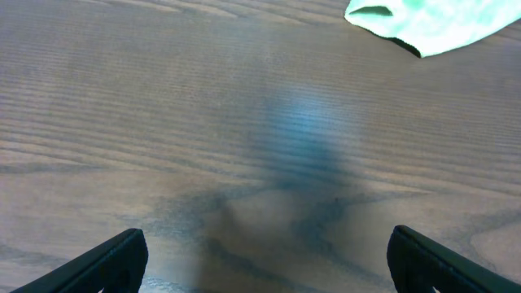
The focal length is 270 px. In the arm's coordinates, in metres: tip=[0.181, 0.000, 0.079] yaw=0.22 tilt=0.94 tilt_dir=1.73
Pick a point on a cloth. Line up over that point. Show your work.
Cloth: pixel (438, 25)
Where the gripper would land: (249, 260)
Error right in the picture ≈ 0.196 m
Error up in the picture ≈ 0.233 m
Picture right, in the arm's axes = (cos(yaw), sin(yaw)) = (cos(0.22), sin(0.22)) = (0.976, 0.218)
Picture up, in the arm's axes = (-sin(yaw), cos(yaw)) = (-0.218, 0.976)
Move = error right * picture right + error up * picture up = 0.196 * (0.976, 0.218) + 0.233 * (-0.218, 0.976) = (0.141, 0.270) m
Target = tip + move = (0.181, 0.000) + (0.141, 0.270) = (0.322, 0.270) m
Length of the move = sqrt(0.141^2 + 0.270^2) = 0.305 m
Lined up before moving (within 0.02 m)? 0.305 >= 0.02, so no
